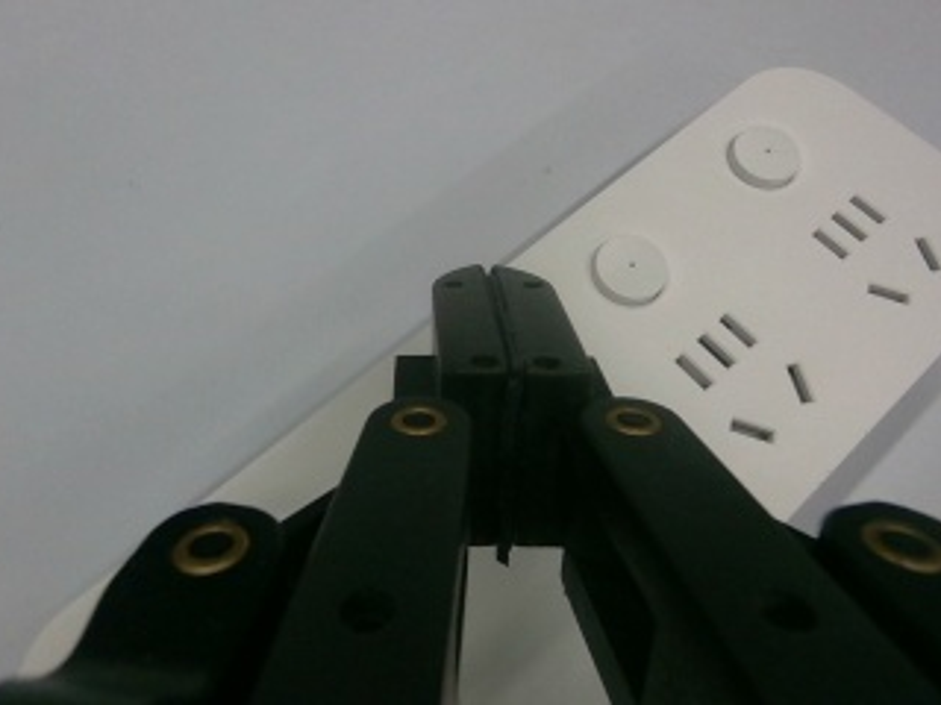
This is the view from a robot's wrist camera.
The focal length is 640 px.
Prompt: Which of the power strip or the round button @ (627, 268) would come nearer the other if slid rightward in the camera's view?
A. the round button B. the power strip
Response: A

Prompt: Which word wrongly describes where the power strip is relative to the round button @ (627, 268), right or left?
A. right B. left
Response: B

